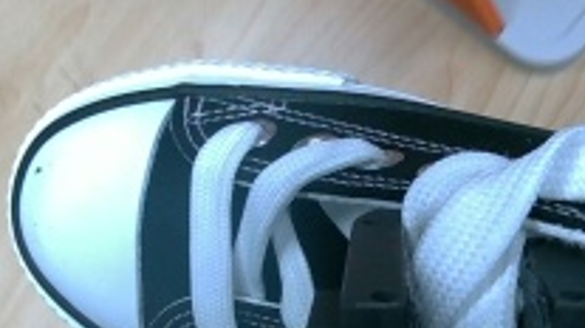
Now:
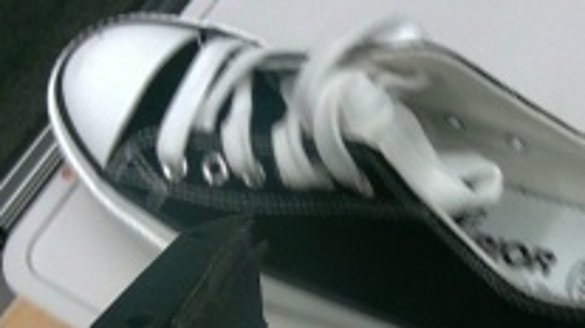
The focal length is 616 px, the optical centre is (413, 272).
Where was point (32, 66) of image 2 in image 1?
out of view
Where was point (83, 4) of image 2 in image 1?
out of view
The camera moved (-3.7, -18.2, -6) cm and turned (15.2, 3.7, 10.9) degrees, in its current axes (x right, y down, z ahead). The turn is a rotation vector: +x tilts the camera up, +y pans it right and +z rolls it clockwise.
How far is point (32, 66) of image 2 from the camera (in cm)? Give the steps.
Same point in image 1: out of view, so can't triangulate
Depth ≈ 131.7 cm
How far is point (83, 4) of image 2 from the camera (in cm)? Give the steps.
Same point in image 1: out of view, so can't triangulate
Depth ≈ 136.4 cm
